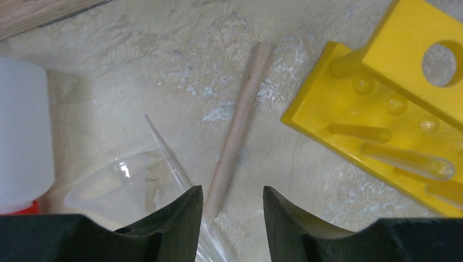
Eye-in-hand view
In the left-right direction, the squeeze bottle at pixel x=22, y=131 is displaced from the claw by 0.157 meters to the left.
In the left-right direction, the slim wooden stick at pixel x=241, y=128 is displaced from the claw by 0.008 meters to the right.
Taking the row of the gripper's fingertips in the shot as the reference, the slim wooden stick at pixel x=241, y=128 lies above it.
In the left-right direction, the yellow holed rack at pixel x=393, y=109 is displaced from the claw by 0.129 meters to the right.
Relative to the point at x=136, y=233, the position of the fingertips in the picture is higher.
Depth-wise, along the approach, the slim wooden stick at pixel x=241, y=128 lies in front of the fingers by 0.071 meters.
